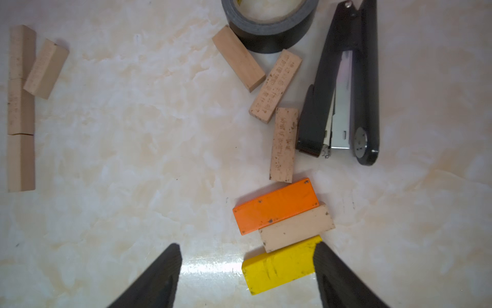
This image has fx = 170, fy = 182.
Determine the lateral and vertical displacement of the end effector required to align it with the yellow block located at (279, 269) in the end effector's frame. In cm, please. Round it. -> 4 to the right / 9 down
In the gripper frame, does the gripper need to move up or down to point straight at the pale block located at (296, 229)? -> down
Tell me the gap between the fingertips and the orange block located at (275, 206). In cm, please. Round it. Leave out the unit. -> 10
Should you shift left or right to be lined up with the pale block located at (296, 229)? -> right
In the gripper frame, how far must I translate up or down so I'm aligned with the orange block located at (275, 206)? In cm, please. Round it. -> 4 down
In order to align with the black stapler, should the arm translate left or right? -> right
